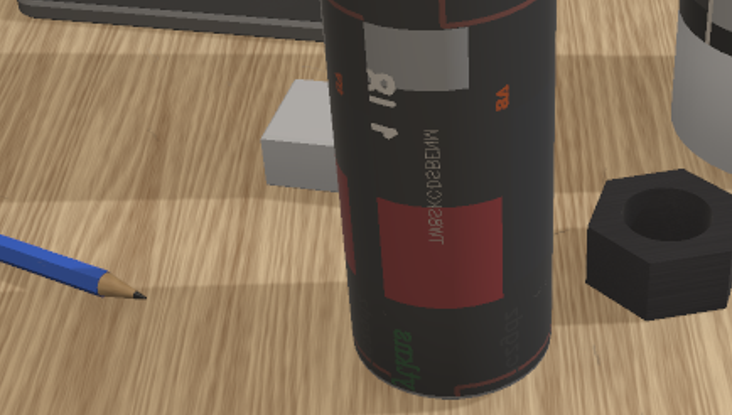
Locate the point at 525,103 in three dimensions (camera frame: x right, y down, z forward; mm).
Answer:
(35, -23, 322)

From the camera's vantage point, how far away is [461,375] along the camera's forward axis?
0.36m

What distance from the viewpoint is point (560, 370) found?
37.9cm

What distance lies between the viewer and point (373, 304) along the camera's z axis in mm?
359

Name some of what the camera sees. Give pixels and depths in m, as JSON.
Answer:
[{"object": "can", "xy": [442, 105], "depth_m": 0.314}, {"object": "pencil", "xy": [12, 252], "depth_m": 0.424}, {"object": "nut", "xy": [665, 267], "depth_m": 0.381}]

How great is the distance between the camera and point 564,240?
42.2 centimetres

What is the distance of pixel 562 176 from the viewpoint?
44.7cm

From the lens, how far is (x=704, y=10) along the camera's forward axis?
423mm

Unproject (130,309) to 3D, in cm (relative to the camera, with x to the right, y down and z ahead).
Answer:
(-6.7, 2.9, 41.0)

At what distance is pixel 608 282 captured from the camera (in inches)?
15.64

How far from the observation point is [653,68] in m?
0.49
